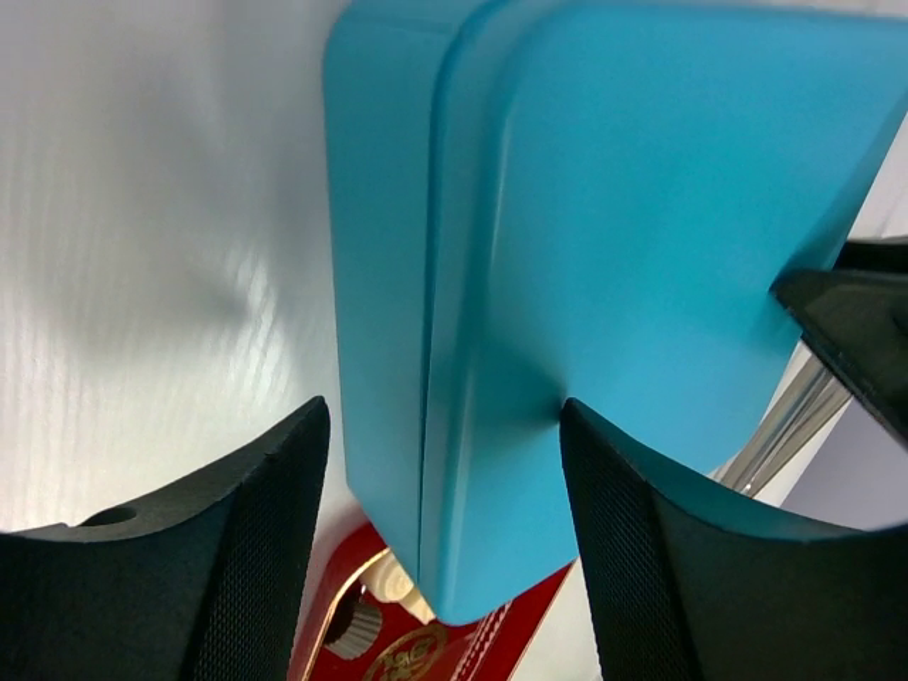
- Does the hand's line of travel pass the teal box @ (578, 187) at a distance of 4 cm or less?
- no
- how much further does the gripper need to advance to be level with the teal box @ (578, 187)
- Estimated 13 mm.
